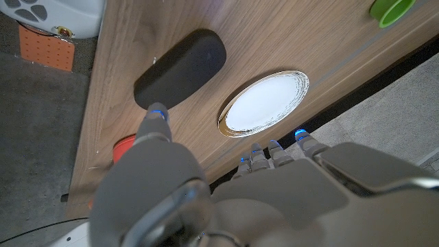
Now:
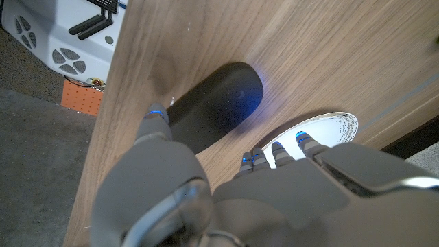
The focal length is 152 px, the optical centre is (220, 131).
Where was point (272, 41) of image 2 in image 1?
[233, 11]
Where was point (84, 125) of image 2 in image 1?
[56, 81]
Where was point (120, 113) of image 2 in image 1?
[112, 70]
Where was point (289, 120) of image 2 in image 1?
[253, 77]
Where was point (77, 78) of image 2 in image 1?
[38, 26]
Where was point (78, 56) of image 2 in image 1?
[36, 0]
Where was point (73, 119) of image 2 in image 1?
[41, 74]
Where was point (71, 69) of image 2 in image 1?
[30, 15]
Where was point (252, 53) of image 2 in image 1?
[217, 20]
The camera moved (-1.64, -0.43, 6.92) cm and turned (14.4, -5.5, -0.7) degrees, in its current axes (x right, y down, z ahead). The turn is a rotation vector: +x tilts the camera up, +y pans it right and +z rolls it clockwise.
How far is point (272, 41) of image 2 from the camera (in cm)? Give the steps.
In image 1: (233, 11)
Lens distortion: small, but non-square pixels can throw off triangulation
Estimated depth ≈ 16.3 cm
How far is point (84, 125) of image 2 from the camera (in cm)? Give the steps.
In image 1: (56, 81)
Lens distortion: small
With the camera's turn undone = (56, 81) rotated by (-14.4, 5.5, 0.7) degrees = (91, 122)
Parallax in x = 91 − 84 = 7 px, too small to triangulate
Estimated depth ≈ 100.6 cm
